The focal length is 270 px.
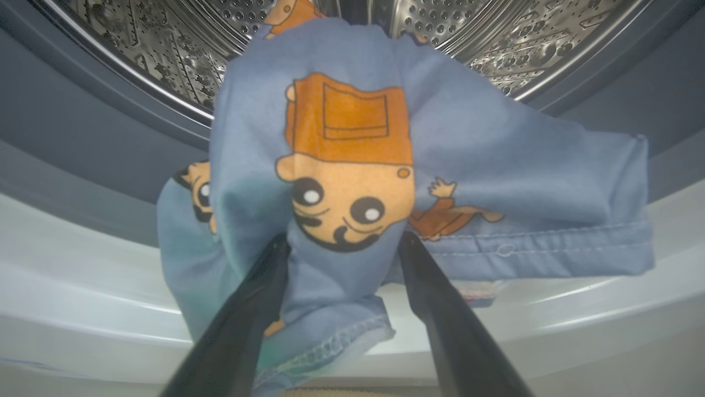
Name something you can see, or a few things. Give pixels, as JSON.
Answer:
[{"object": "drum", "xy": [166, 44]}, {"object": "grey gasket", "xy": [66, 122]}]

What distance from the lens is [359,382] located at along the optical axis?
0.248m
